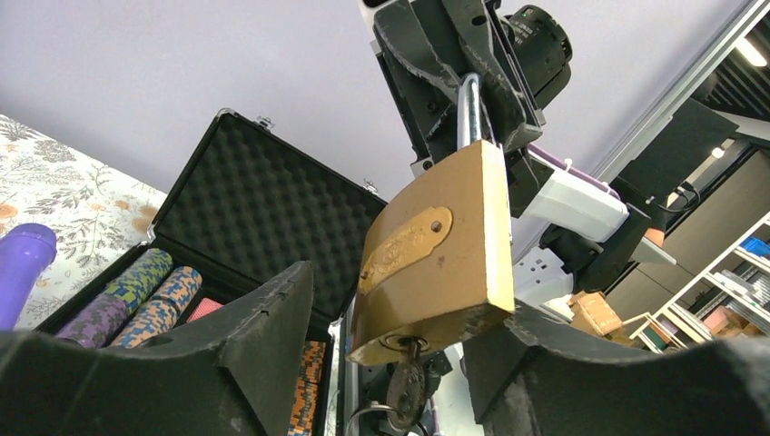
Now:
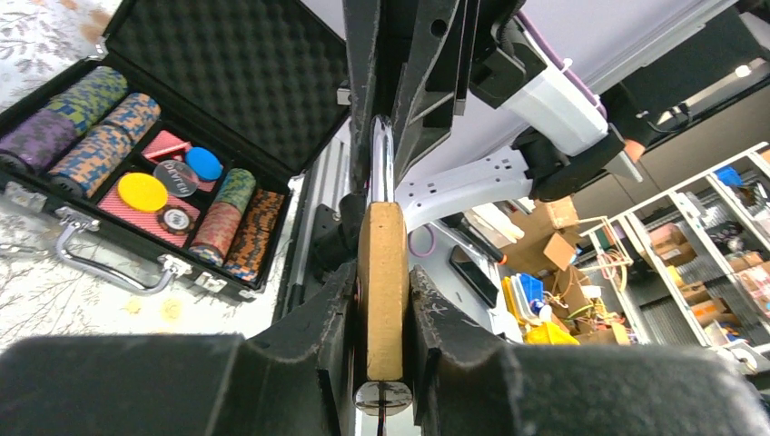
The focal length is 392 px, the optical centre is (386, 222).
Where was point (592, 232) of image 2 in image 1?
[640, 332]
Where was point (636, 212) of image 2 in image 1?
[678, 302]
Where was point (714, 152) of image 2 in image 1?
[726, 229]
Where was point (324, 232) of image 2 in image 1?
[372, 377]
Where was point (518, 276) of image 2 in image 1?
hidden
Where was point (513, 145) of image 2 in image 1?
[541, 245]
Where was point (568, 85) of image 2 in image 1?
[577, 181]
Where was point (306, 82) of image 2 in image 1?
[333, 230]
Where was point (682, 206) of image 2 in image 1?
[724, 286]
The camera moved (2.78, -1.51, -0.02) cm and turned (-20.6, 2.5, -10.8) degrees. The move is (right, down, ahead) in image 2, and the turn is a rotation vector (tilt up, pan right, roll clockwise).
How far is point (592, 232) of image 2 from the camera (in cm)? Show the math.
In image 1: (640, 332)
Lens distortion: small
Without the rotation = (640, 332) rotated by (20.6, -2.5, 10.8) degrees = (594, 228)
Shift in y = 228 − 232 = -4 px, too small to triangulate
Depth by eye ≈ 401.7 cm
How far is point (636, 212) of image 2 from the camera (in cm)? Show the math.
In image 1: (678, 302)
Lens distortion: small
Without the rotation = (678, 302) rotated by (20.6, -2.5, 10.8) degrees = (638, 209)
Shift in y = 209 − 212 = -3 px, too small to triangulate
Depth by eye ≈ 403.9 cm
